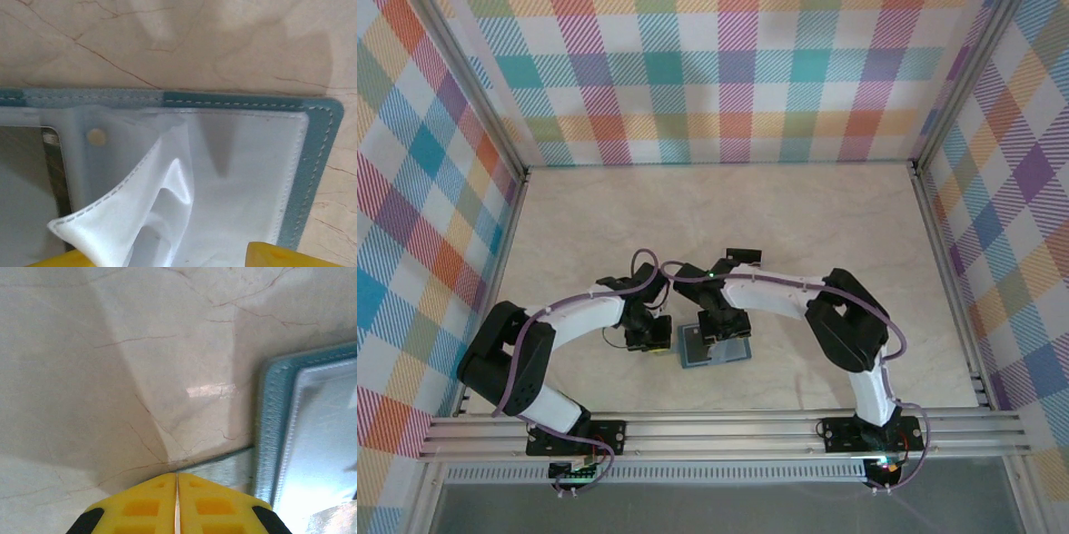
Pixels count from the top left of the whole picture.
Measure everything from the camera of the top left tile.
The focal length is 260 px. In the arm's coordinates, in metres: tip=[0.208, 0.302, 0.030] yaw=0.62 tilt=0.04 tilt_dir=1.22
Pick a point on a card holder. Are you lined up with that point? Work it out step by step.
Card holder: pixel (313, 164)
Spot straight below the gripper: (177, 231)
Offset right in the picture ≈ 0.051 m
Offset up in the picture ≈ 0.027 m
Picture right, in the arm's axes = (cos(yaw), sin(yaw)) = (cos(0.62), sin(0.62)) = (0.814, 0.581)
Picture up, in the arm's axes = (-sin(yaw), cos(yaw)) = (-0.581, 0.814)
Move = offset right × picture right + offset up × picture up = 0.051 × (0.814, 0.581) + 0.027 × (-0.581, 0.814) = (0.026, 0.052) m
New position = tip + move = (0.208, 0.302) + (0.026, 0.052) = (0.234, 0.354) m
Distance to move = √(0.026² + 0.052²) = 0.058 m
Lined up (within 0.02 m)? 0.058 ≥ 0.02, so no
